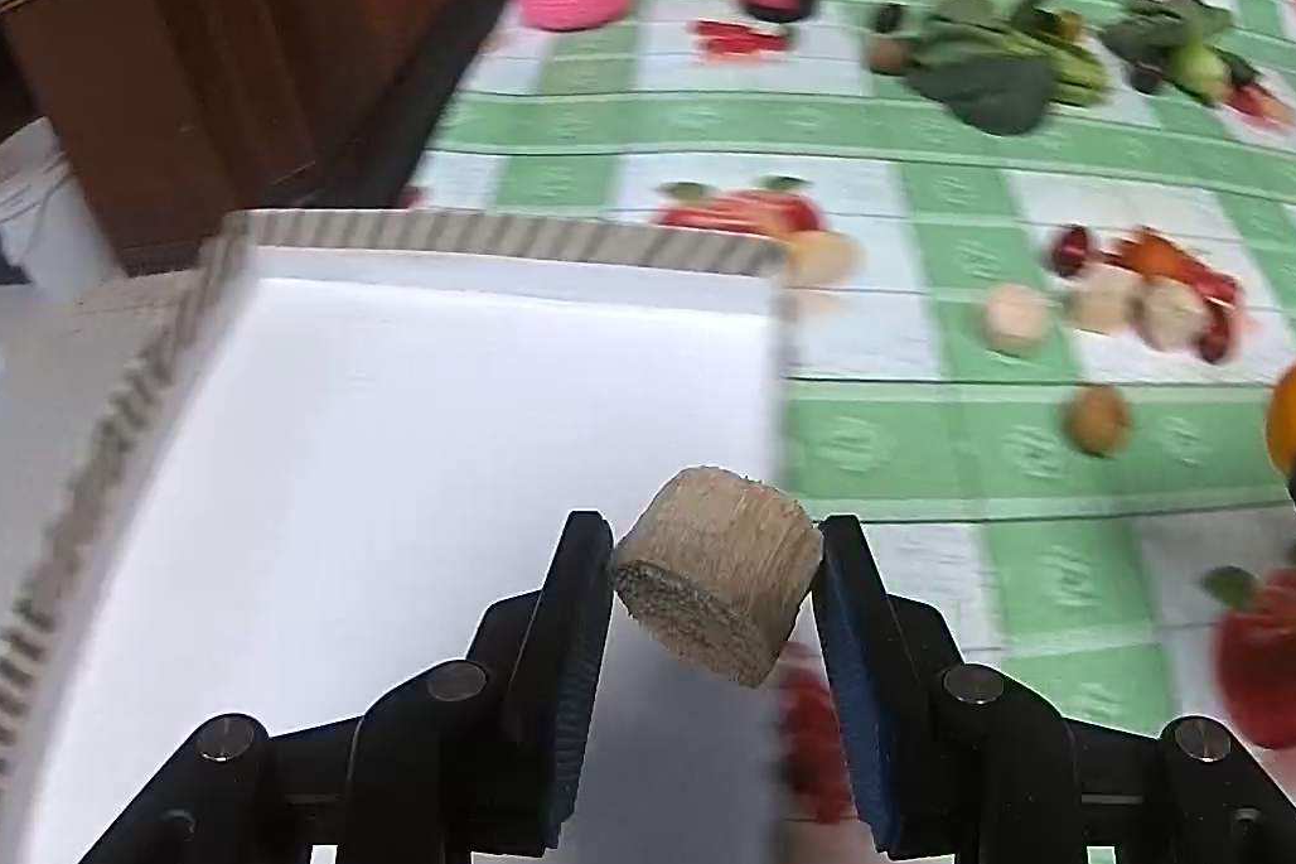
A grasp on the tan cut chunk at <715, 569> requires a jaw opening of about 26 mm.
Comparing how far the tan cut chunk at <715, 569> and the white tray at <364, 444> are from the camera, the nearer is the tan cut chunk.
